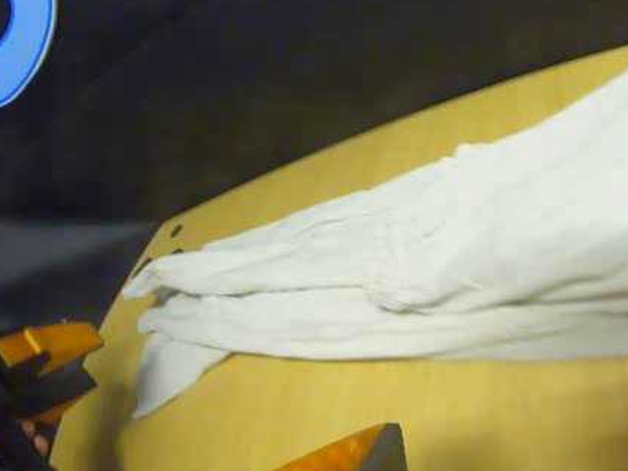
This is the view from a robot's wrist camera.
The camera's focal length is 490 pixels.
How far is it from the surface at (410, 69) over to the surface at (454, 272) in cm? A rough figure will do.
31
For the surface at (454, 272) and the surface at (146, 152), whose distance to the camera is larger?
surface at (146, 152)
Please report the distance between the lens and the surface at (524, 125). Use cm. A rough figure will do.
38
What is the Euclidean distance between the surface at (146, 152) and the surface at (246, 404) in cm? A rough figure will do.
43
